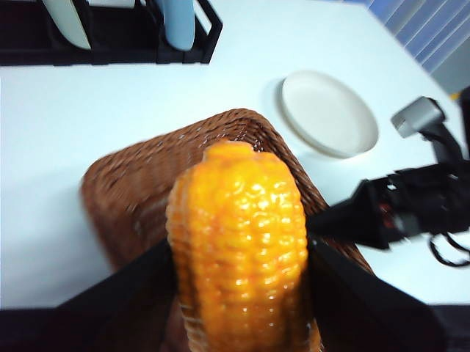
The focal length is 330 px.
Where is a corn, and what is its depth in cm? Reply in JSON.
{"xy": [236, 224], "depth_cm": 9.6}
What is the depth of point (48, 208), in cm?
35.7
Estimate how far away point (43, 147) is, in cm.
39.1
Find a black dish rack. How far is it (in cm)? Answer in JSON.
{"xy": [125, 36], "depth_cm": 51.9}
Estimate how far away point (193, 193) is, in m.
0.100
